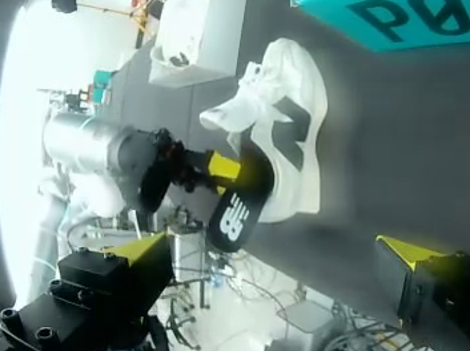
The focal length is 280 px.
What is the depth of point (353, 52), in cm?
38.6
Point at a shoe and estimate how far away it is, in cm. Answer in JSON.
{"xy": [277, 108], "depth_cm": 39.8}
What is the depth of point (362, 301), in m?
0.34
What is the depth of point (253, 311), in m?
1.72
